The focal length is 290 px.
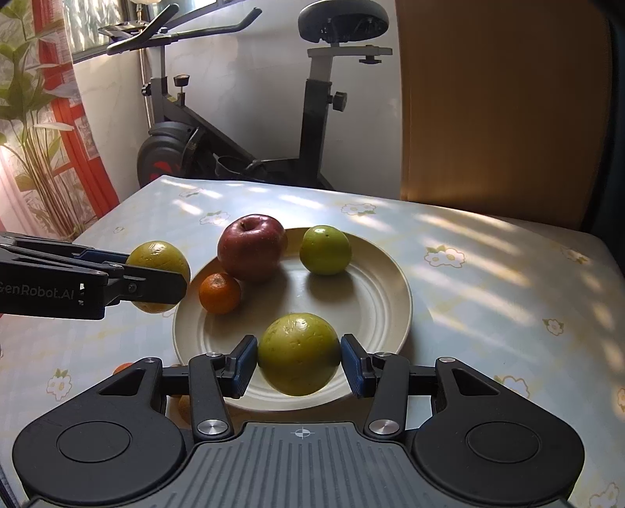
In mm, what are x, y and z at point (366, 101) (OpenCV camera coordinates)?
(228, -579, 847)

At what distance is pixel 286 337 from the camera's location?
13.0 centimetres

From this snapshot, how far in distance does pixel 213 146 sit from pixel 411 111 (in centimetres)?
71.9

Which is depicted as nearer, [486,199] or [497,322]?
[497,322]

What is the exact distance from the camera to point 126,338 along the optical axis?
0.255 metres

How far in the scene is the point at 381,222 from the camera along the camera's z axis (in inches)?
13.66

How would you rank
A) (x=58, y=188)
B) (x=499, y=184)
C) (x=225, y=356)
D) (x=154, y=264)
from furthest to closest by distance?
(x=58, y=188), (x=499, y=184), (x=154, y=264), (x=225, y=356)

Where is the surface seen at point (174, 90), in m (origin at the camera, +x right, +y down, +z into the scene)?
(-0.440, -0.646, 0.817)

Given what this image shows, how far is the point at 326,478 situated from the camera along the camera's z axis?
4.4 centimetres

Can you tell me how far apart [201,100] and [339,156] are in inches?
25.87

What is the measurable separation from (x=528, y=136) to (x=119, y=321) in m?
0.551

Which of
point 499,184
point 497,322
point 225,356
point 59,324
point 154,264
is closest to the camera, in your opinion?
point 225,356

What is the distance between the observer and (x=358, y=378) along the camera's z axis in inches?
3.86

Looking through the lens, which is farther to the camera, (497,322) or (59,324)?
(59,324)

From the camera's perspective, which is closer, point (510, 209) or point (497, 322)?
point (497, 322)

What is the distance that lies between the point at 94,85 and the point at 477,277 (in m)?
1.420

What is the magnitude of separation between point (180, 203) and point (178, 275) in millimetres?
359

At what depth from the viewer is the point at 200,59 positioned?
92.2cm

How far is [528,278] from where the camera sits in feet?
0.788

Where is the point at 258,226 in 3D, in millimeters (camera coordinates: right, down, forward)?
(-37, -42, 261)

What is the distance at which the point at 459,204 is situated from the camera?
381 mm

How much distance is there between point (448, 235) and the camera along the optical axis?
311mm

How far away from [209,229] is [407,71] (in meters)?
0.342
